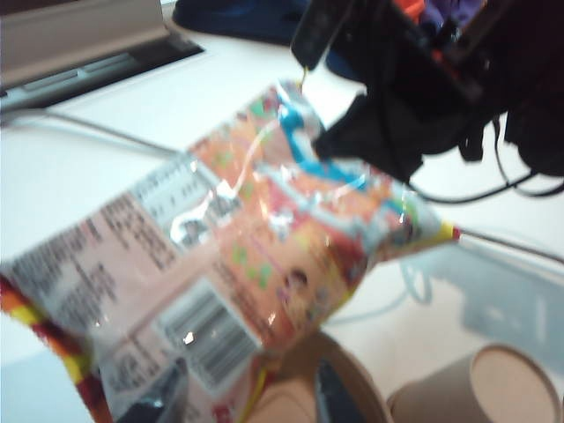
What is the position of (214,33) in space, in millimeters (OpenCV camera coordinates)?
(-116, -277, 623)

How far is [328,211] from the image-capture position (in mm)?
185

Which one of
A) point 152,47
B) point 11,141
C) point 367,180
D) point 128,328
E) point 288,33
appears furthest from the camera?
point 288,33

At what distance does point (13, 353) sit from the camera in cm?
27.4

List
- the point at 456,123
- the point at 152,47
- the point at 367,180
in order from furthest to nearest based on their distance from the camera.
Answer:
1. the point at 152,47
2. the point at 456,123
3. the point at 367,180

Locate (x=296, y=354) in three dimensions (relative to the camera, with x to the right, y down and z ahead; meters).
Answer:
(0.005, 0.103, 0.290)

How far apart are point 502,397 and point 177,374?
203mm

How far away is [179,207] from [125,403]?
0.083 meters

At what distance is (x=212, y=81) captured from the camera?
53.8 centimetres

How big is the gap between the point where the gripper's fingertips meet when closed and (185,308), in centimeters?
7.7

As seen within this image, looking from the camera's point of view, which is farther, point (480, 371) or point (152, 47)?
point (152, 47)

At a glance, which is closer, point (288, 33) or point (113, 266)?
point (113, 266)

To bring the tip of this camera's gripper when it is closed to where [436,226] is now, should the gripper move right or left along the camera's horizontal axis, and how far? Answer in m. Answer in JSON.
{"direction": "right", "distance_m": 0.080}

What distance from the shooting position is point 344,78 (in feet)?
2.003

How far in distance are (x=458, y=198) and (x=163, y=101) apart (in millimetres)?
374

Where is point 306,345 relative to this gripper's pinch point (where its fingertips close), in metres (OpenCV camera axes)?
(0.021, 0.056, 0.189)

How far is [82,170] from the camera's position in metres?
0.392

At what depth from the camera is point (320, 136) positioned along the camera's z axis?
0.668 feet

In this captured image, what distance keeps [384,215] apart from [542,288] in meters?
0.317

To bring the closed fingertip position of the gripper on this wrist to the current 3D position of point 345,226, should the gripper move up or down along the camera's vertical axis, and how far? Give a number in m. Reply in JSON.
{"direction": "up", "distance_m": 0.032}

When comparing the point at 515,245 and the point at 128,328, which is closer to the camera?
the point at 128,328

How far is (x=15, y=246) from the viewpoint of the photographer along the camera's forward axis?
32.7 centimetres

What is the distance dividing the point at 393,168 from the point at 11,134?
38.5 cm

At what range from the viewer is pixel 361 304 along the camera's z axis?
0.355 metres

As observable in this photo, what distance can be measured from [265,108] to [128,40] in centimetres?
45.5

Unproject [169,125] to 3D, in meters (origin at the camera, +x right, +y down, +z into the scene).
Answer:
(-0.138, -0.100, 0.461)

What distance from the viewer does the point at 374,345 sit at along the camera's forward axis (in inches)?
13.03
